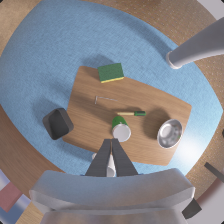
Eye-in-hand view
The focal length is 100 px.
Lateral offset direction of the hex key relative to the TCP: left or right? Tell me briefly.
My answer: left.
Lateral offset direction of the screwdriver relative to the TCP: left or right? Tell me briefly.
My answer: right.
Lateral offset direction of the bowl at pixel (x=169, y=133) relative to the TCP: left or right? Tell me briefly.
My answer: right.
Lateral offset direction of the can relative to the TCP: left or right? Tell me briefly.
My answer: right.
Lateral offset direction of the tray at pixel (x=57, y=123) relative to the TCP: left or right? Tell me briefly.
My answer: left.
